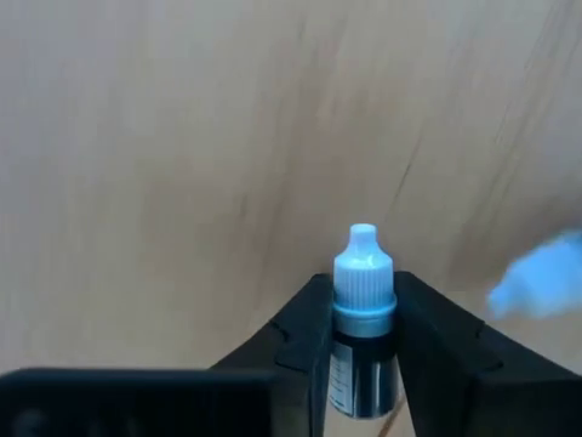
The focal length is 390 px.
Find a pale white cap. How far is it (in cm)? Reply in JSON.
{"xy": [365, 299], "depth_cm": 8.8}
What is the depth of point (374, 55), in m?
0.101
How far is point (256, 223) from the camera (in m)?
0.111
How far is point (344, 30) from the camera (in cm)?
10.0
